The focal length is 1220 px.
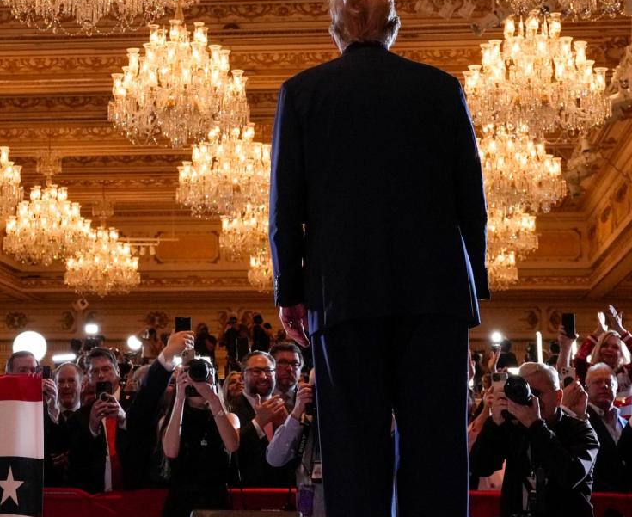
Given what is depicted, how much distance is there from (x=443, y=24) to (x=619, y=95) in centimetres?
205

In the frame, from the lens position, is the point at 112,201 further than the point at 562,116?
Yes

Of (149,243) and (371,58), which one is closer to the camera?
(371,58)

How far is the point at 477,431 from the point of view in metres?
5.27

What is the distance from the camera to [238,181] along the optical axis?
12.6 metres

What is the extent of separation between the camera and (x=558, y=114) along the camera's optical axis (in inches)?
369

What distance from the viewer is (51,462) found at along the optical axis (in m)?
6.07

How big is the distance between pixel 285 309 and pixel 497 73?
684cm

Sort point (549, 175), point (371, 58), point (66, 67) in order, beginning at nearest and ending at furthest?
point (371, 58)
point (549, 175)
point (66, 67)

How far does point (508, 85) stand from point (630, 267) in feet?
32.3

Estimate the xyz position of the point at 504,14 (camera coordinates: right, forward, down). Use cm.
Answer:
(128, 823, -166)

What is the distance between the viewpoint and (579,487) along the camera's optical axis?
430 cm

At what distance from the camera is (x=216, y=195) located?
41.4ft

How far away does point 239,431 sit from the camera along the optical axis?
18.0ft

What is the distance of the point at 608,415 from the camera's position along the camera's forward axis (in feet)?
19.8

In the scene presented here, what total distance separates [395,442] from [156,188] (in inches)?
715

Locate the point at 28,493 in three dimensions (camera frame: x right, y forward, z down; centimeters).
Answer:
(-82, 355, 67)

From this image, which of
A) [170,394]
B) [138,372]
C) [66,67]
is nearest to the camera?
[170,394]

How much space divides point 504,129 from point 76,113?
603cm

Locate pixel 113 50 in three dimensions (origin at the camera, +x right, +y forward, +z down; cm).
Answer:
(-212, 1288, -218)

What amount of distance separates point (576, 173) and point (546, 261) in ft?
21.0

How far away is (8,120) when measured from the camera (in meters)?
15.7

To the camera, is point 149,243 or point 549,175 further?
point 149,243
